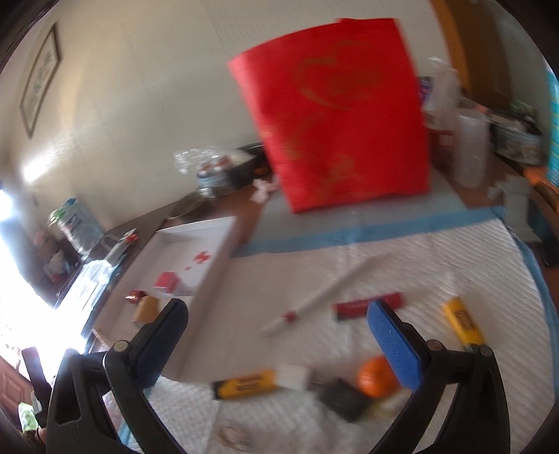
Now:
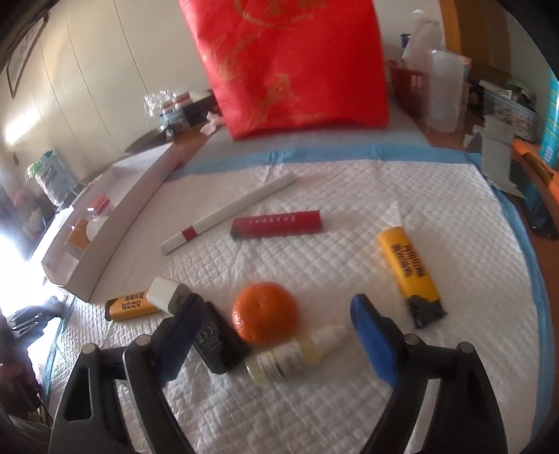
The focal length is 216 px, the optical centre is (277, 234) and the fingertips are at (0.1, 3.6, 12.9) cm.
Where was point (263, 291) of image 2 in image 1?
[385, 363]
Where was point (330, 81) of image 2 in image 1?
[385, 160]
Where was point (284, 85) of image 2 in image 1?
[345, 165]
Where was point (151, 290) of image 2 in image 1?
[280, 375]
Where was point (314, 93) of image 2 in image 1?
[372, 171]
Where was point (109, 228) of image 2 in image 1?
[194, 311]
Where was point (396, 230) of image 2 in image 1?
[455, 298]
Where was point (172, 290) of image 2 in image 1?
[302, 373]
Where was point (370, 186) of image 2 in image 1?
[428, 260]
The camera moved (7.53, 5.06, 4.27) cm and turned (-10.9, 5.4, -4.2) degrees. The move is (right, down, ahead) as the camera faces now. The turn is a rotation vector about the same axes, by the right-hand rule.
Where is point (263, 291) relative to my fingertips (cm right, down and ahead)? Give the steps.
Same point in image 1: (385, 363)
Lens distortion: too large to triangulate
Depth by eye ≈ 12.0 cm
Right of the camera = (x - centre x) · depth / focal length = (263 - 277) · 12.0 / 216 = -0.8 cm
Down from the camera = (y - centre y) · depth / focal length = (291 - 234) · 12.0 / 216 = 3.2 cm
From the fingertips = (right, down, depth) - fingertips = (-0.8, 3.2, 12.0) - (0.1, 3.6, 12.9) = (-0.9, -0.4, -0.9) cm
Between the fingers? yes
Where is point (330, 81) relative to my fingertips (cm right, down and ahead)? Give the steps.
Same point in image 1: (385, 160)
Lens distortion: too large to triangulate
Depth by eye ≈ 22.3 cm
Right of the camera ≈ 7.0 cm
Down from the camera ≈ -20.0 cm
From the fingertips = (right, down, depth) - fingertips = (7.0, -20.0, 22.3) - (0.1, 3.6, 12.9) = (6.9, -23.6, 9.4) cm
Between the fingers? no
